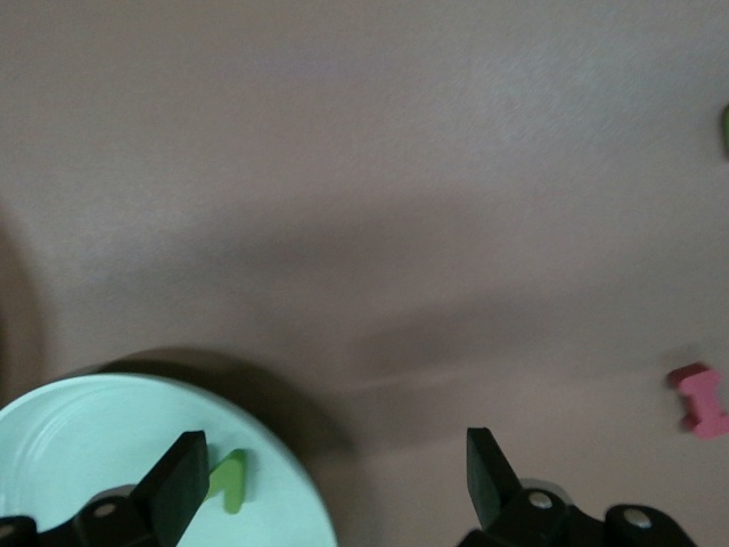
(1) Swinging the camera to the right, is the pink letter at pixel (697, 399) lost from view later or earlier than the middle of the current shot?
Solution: later
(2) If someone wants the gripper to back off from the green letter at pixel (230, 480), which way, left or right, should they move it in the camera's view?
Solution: right
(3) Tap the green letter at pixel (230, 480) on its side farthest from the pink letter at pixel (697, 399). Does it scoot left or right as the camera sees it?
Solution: right
